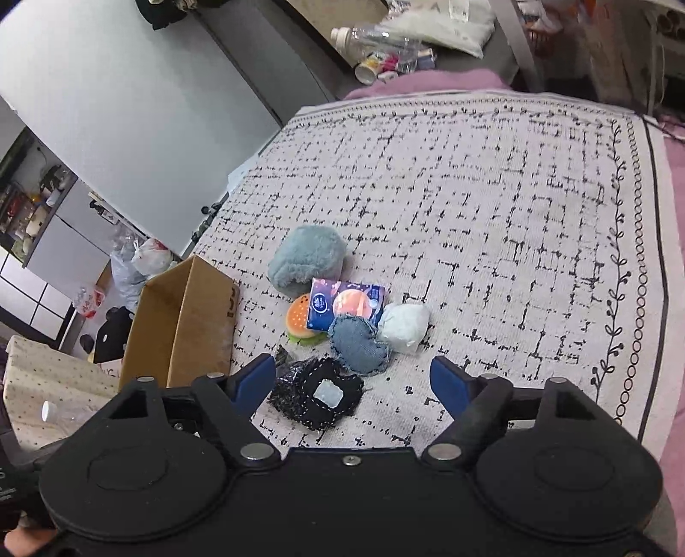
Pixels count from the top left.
Is the spot at (423, 360) nearer than 43 centimetres to the camera or not? -> yes
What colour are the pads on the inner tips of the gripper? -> The pads on the gripper tips are blue.
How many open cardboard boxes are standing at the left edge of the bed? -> There is one open cardboard box.
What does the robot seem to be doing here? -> Sorting small items into a box
